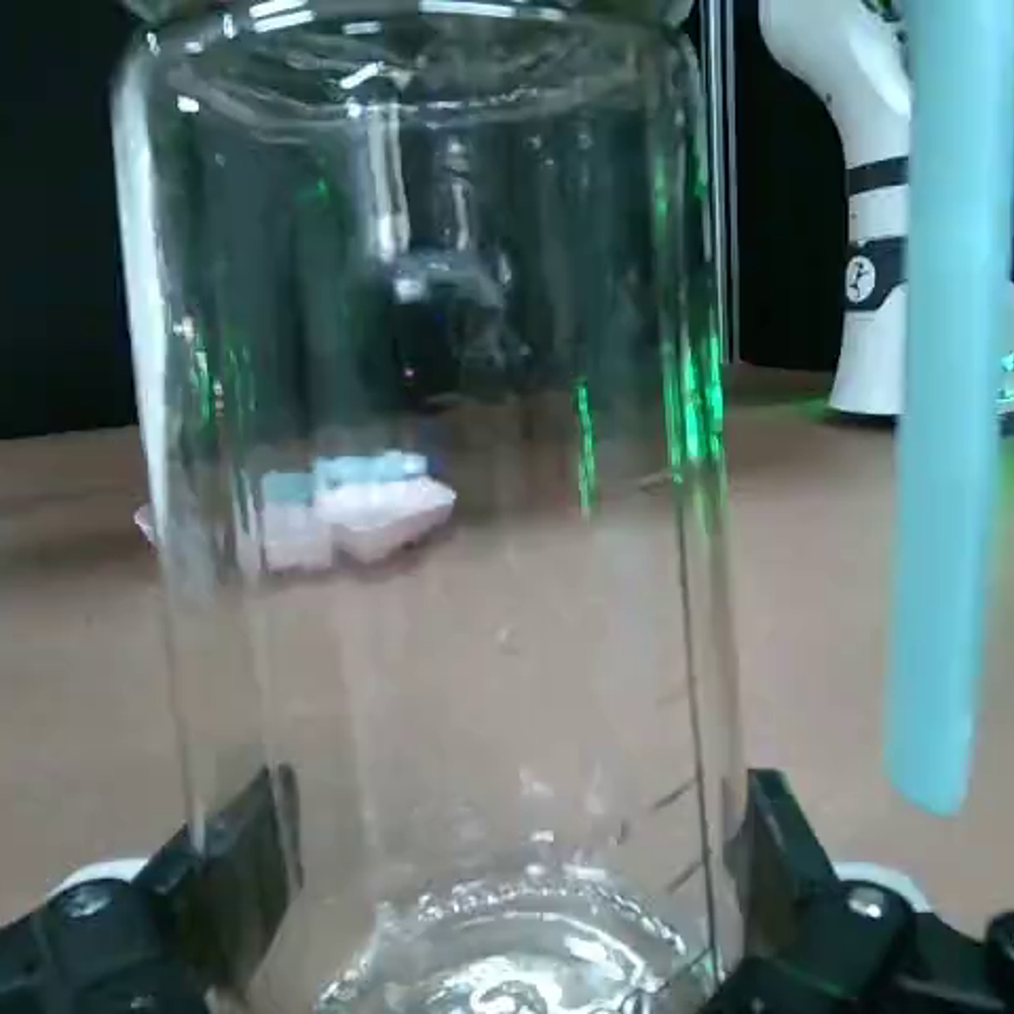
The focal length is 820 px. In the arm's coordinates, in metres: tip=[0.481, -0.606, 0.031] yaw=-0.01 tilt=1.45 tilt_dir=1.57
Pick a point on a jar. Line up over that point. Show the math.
Jar: at (429, 343)
Spot straight below the gripper: (531, 932)
Error right in the picture ≈ 0.001 m
Error up in the picture ≈ -0.042 m (measured parallel to the ground, though from here the point appears above the landing spot)
Picture right, in the arm's axes = (cos(yaw), sin(yaw)) = (cos(-0.01), sin(-0.01)) = (1.000, -0.010)
Picture up, in the arm's axes = (-sin(yaw), cos(yaw)) = (0.010, 1.000)
Move = error right × picture right + error up × picture up = 0.001 × (1.000, -0.010) + (-0.042) × (0.010, 1.000) = (0.001, -0.042) m
Goal = tip + move = (0.481, -0.606) + (0.001, -0.042) = (0.482, -0.648) m
Distance to move = √(0.001² + (-0.042)²) = 0.042 m
Already lined up (within 0.02 m)? 0.042 ≥ 0.02, so no
